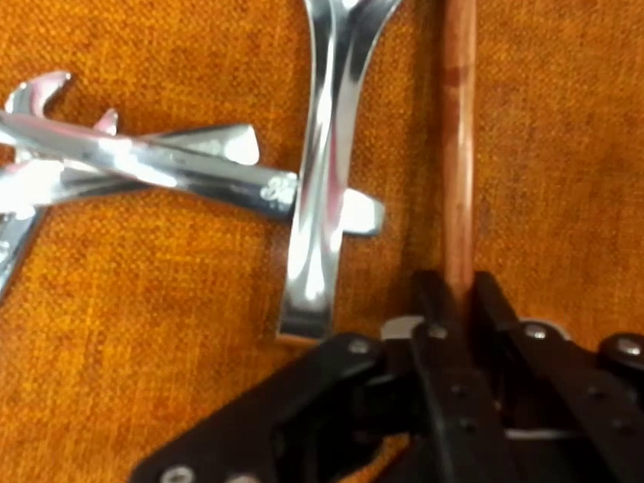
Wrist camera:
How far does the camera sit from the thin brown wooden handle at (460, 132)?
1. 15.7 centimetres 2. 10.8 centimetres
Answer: 1.
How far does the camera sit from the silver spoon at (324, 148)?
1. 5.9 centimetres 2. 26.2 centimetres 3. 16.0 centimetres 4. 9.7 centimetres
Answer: 3.
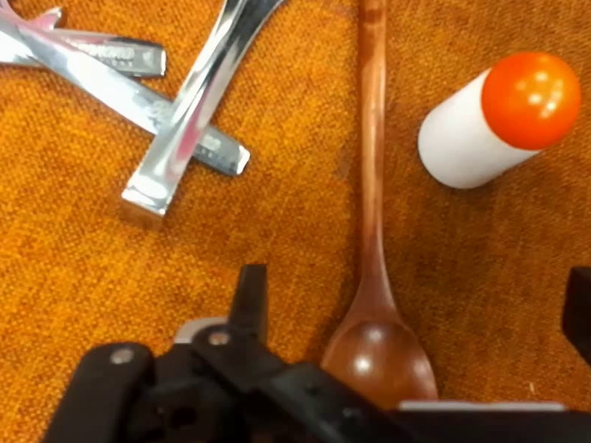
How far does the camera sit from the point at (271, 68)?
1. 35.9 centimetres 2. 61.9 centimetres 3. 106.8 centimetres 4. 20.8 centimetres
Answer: 4.
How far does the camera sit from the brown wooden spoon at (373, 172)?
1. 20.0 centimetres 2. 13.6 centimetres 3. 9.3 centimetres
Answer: 1.
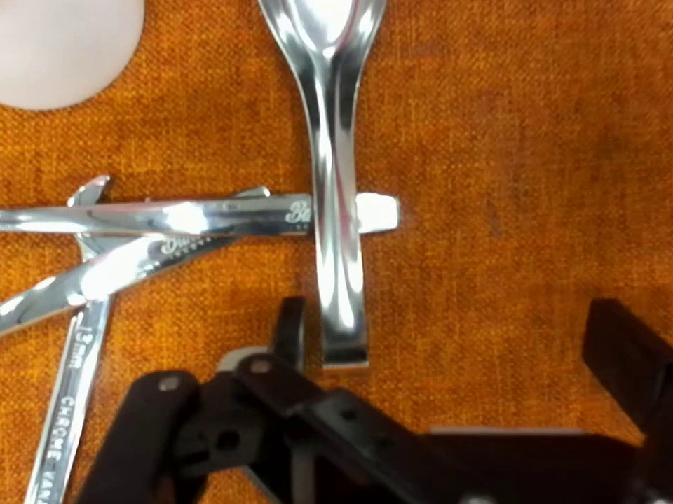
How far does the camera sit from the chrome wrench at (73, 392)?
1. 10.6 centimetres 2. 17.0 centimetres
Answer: 2.
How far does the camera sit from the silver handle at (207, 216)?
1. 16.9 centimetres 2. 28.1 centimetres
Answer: 1.
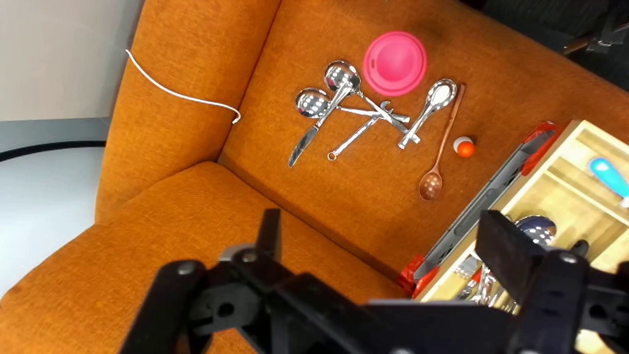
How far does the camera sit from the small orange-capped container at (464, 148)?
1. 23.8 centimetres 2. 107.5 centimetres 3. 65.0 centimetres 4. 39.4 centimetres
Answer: 3.
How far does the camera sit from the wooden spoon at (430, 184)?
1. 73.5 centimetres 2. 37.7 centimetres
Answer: 1.
